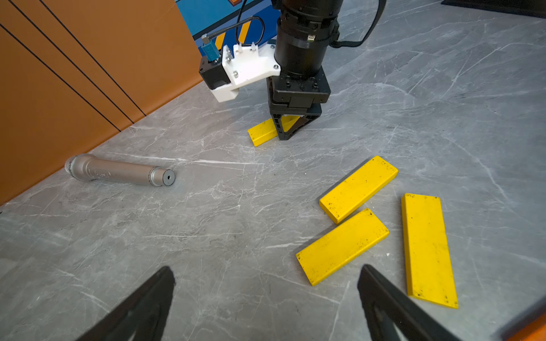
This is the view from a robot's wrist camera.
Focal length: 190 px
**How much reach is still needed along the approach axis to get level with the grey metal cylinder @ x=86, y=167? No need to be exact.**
The grey metal cylinder @ x=86, y=167 is 0.25 metres ahead.

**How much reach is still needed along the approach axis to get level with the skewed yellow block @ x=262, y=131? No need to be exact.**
The skewed yellow block @ x=262, y=131 is 0.24 metres ahead.

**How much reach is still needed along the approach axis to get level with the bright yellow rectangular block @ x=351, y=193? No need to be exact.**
The bright yellow rectangular block @ x=351, y=193 is 0.12 metres ahead.

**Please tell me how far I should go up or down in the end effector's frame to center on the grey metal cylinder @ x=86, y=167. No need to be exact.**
The up/down offset of the grey metal cylinder @ x=86, y=167 from the tool axis, in the gripper frame, is 0.07 metres down.

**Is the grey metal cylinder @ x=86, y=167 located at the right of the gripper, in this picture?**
no

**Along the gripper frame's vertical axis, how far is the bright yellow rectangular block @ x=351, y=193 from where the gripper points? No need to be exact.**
The up/down offset of the bright yellow rectangular block @ x=351, y=193 from the tool axis, in the gripper frame, is 0.04 metres down.

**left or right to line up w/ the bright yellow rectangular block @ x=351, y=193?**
From what I can see, right.

